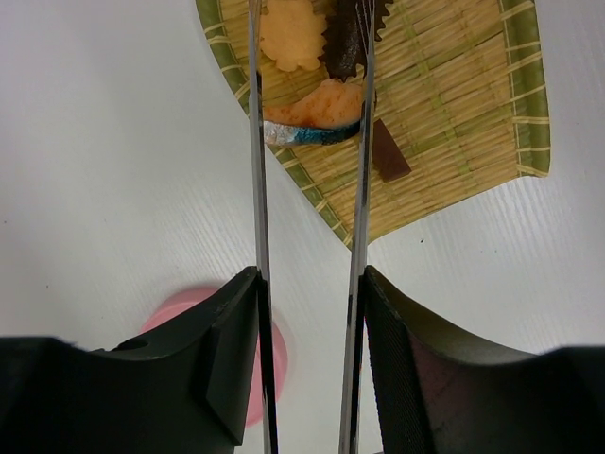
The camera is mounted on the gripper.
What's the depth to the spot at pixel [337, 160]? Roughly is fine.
About 233 mm from the camera.
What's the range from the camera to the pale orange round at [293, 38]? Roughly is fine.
About 214 mm.
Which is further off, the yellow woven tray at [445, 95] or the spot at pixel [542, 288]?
Farther: the spot at pixel [542, 288]
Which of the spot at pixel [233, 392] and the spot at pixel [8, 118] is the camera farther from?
The spot at pixel [8, 118] is the farther one.
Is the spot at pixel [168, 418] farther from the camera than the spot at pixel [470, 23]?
no
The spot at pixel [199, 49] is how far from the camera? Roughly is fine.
244 mm, roughly.
